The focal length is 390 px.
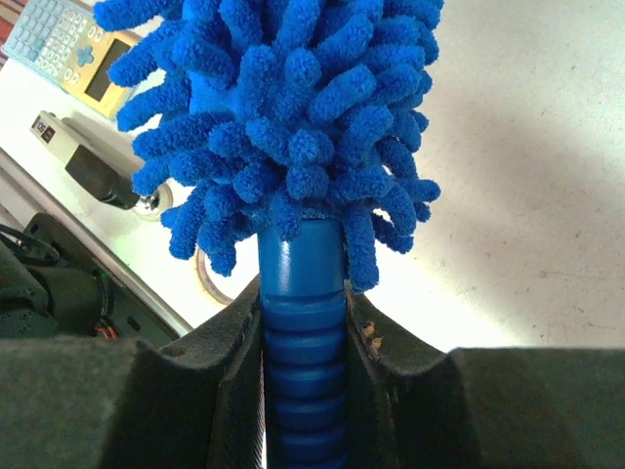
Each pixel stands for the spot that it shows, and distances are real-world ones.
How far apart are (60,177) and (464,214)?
379 mm

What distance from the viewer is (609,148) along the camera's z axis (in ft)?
0.878

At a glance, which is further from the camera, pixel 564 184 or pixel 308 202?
pixel 564 184

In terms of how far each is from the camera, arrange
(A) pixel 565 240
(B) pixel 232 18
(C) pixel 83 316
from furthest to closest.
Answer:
(C) pixel 83 316 → (A) pixel 565 240 → (B) pixel 232 18

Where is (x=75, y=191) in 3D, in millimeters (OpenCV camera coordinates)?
(-231, -46, 376)

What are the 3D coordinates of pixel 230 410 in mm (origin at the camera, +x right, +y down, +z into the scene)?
(-13, 28, 62)

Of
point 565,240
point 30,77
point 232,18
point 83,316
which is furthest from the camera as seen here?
point 30,77

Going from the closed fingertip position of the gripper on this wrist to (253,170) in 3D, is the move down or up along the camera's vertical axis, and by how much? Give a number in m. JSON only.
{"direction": "up", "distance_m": 0.033}

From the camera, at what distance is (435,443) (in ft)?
0.142

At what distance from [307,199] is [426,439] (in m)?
0.060

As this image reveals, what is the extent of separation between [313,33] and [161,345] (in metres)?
0.303

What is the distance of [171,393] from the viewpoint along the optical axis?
0.045 meters

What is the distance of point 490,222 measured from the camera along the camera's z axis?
282mm

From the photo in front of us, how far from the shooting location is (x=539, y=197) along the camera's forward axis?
276mm

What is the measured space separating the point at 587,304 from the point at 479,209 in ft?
0.313

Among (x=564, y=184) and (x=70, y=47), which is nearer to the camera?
(x=564, y=184)

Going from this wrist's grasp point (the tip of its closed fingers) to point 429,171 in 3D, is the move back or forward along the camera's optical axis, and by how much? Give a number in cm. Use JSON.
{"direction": "forward", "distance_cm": 14.6}

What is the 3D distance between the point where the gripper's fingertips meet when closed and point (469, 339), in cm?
18.3

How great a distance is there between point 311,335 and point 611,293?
0.260m

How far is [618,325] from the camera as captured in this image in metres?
0.258

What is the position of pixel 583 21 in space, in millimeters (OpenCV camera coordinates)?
(197, -157, 278)

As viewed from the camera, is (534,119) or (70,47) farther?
(70,47)

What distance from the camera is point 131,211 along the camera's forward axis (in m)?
0.357

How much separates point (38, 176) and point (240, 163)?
39.7 cm

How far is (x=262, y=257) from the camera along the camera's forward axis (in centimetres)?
10.5

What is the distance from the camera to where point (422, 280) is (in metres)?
0.290

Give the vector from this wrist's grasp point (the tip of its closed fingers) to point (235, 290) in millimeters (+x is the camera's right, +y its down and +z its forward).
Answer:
(-62, 26, 175)
